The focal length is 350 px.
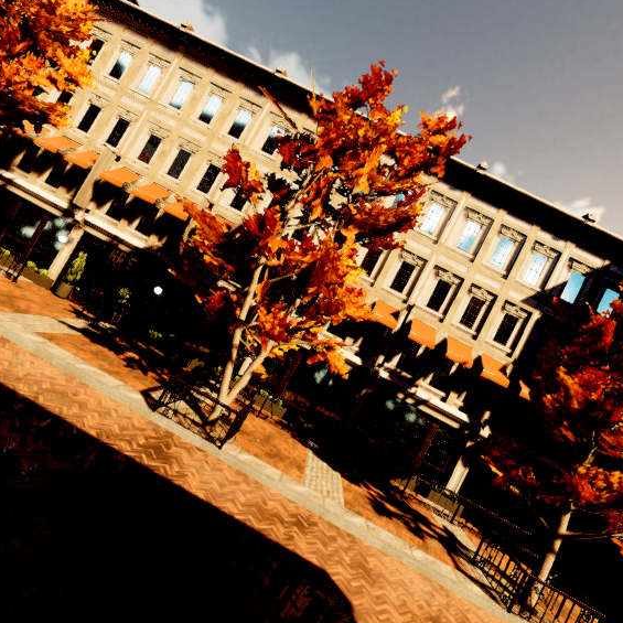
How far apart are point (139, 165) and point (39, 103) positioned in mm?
5496

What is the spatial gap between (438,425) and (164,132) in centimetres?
1816

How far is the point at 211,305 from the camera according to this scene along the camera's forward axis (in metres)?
9.29

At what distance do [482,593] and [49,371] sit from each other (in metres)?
11.9

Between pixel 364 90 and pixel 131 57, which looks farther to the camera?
pixel 131 57

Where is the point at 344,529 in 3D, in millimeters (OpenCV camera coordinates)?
(806, 5258, 8440)

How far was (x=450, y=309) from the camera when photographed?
15.3m

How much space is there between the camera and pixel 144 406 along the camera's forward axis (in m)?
9.09

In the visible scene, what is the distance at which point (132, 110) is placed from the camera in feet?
55.3

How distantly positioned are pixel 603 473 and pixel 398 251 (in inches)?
405

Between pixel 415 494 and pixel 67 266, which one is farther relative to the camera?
pixel 67 266

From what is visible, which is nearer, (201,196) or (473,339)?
(473,339)

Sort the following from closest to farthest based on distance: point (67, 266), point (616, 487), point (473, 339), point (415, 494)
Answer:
point (616, 487)
point (415, 494)
point (473, 339)
point (67, 266)

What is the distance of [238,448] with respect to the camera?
9557 millimetres

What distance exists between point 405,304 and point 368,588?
10.8 m

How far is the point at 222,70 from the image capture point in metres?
16.8

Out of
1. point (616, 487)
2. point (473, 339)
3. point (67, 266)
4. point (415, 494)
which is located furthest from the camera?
point (67, 266)

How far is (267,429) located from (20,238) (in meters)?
14.8

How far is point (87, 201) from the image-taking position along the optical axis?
16.2 meters

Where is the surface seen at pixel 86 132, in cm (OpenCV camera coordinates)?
(-1070, -850, 1701)

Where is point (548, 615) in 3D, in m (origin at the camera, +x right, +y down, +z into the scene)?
(6.28, 8.05, 9.19)

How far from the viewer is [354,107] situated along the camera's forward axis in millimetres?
10042

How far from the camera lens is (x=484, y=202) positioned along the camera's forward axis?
1576cm
